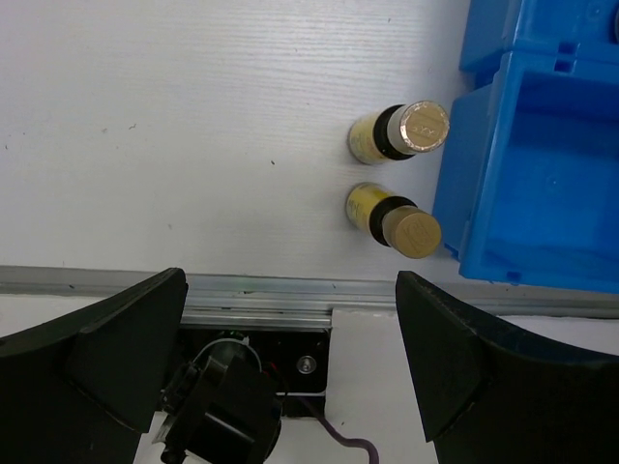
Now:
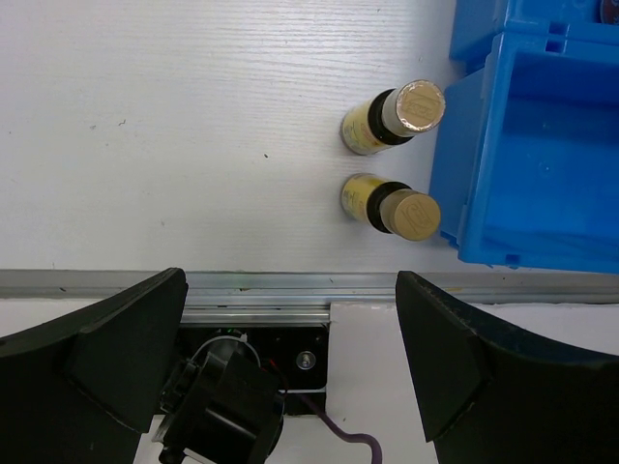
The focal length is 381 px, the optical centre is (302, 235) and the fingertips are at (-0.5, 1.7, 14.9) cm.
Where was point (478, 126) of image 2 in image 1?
[483, 144]
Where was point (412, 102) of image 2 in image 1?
[416, 122]
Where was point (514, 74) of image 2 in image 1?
[521, 92]
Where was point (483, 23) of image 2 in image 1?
[493, 39]
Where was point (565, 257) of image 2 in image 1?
[566, 276]
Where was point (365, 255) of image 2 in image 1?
[367, 264]
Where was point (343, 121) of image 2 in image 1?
[351, 130]
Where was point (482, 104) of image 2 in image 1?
[488, 122]
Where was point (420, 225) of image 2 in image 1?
[420, 244]
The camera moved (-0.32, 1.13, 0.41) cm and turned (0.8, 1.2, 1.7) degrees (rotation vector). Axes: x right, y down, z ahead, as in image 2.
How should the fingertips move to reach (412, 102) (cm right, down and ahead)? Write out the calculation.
In image 1: (416, 122)
Lens distortion: small
With the camera's turn undone = (416, 122) rotated by (-0.8, -1.2, -1.7) degrees = (404, 125)
Shift in y = 125 - 102 = 23 px
Pixels from centre = 125 - 235 = -110 px
Depth = (focal length × move down - pixels from centre × move ahead) / shift = (381 × 1.13 - (-110) × 0.41) / 23 = (430.53 - (-45.1)) / 23 = 475.63 / 23 = 20.7 cm
Right of the camera = (x - centre x) × depth / focal length = (412 - 302) × 20.7 / 381 = 6.0 cm
Down from the camera = (y - centre y) × depth / focal length = (102 - 235) × 20.7 / 381 = -7.2 cm
From the fingertips = (right, down, depth) - fingertips = (6.0, -7.2, 20.7) - (-0.5, 1.7, 14.9) = (6.5, -8.9, 5.8) cm
Is that point where the fingertips would close? no
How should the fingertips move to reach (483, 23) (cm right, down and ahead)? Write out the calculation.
In image 1: (493, 39)
Lens distortion: small
With the camera's turn undone = (493, 39) rotated by (-0.8, -1.2, -1.7) degrees = (476, 42)
Shift in y = 42 - 23 = 19 px
Pixels from centre = 42 - 235 = -193 px
Depth = (focal length × move down - pixels from centre × move ahead) / shift = (381 × 1.13 - (-193) × 0.41) / 19 = (430.53 - (-79.13)) / 19 = 509.66 / 19 = 26.8 cm
Right of the camera ≈ 12.9 cm
Down from the camera ≈ -15.1 cm
From the fingertips = (right, down, depth) - fingertips = (12.9, -15.1, 26.8) - (-0.5, 1.7, 14.9) = (13.4, -16.8, 11.9) cm
Is that point where the fingertips would close? no
